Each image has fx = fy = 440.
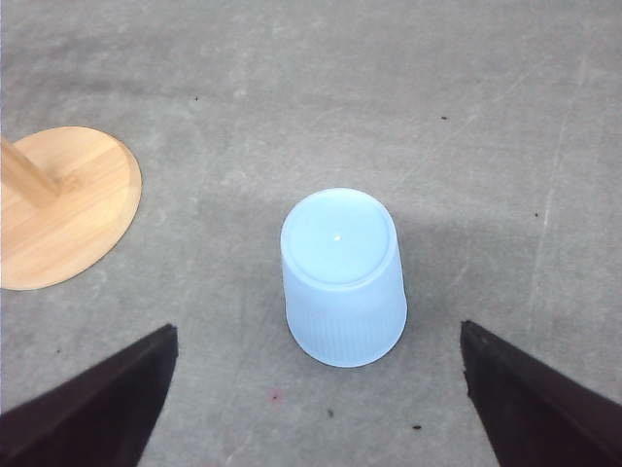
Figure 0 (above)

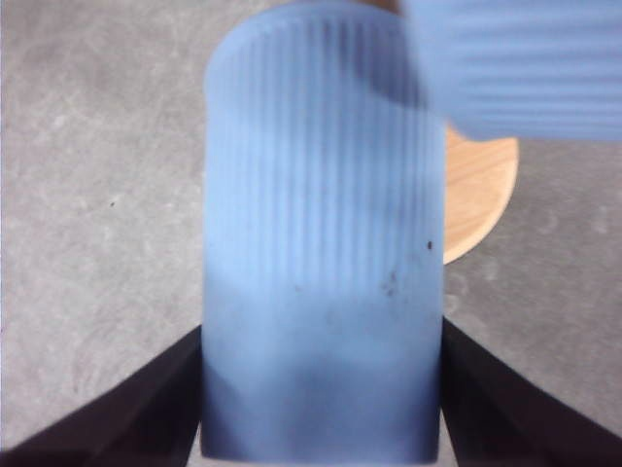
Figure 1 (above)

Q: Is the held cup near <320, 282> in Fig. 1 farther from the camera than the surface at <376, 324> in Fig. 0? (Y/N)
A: N
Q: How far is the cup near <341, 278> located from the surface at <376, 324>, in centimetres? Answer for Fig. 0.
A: 5.5 cm
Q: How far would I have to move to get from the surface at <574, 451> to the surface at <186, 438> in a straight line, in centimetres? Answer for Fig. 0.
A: 25.4 cm
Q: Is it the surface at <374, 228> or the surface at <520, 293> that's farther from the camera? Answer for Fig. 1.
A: the surface at <520, 293>
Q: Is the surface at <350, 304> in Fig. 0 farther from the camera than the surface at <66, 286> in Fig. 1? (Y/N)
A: N
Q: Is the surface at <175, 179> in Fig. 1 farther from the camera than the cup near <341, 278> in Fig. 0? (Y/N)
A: Y
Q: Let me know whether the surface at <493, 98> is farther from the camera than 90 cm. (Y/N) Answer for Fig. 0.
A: N
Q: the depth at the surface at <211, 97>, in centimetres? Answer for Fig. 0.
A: 41.0 cm
